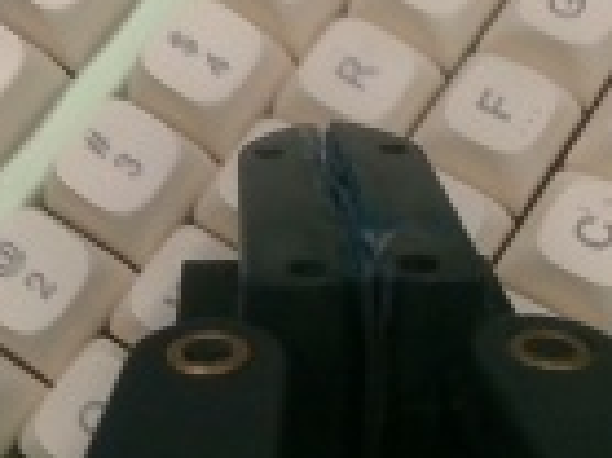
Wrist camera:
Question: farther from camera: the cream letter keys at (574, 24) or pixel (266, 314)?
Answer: the cream letter keys at (574, 24)

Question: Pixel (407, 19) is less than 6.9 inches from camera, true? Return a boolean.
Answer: true

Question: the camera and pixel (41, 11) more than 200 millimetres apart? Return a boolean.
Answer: false

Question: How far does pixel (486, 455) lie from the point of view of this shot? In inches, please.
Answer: 3.0 inches

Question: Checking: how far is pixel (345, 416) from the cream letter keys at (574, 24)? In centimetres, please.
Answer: 7.0 centimetres

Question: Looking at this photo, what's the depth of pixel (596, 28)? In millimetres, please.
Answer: 129 millimetres

